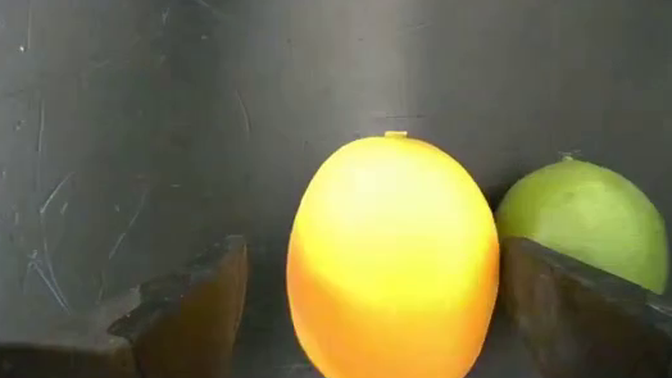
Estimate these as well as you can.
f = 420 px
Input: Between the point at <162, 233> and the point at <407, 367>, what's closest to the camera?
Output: The point at <407, 367>
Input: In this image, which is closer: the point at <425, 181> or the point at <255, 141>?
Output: The point at <425, 181>
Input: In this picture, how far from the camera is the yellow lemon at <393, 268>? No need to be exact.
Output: ~105mm
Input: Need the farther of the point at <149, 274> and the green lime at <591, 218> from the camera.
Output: The point at <149, 274>
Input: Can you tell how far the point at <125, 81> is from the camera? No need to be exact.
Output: ~149mm
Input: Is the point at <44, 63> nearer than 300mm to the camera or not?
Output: Yes
